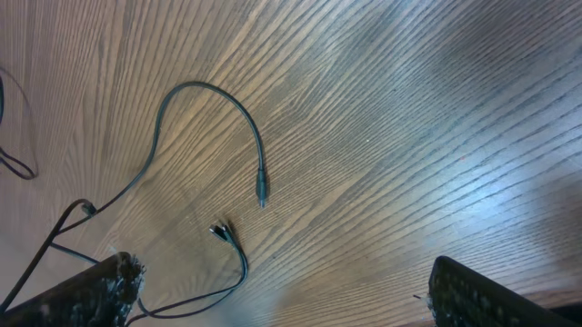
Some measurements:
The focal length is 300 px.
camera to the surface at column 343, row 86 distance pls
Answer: The camera is 23.8 cm from the surface at column 343, row 86.
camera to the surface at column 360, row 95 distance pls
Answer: The camera is 23.6 cm from the surface at column 360, row 95.
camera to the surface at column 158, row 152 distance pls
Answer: The camera is 37.3 cm from the surface at column 158, row 152.
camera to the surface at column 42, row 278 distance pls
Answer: The camera is 85.6 cm from the surface at column 42, row 278.
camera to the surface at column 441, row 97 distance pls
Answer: The camera is 21.4 cm from the surface at column 441, row 97.
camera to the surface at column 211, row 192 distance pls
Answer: The camera is 37.1 cm from the surface at column 211, row 192.
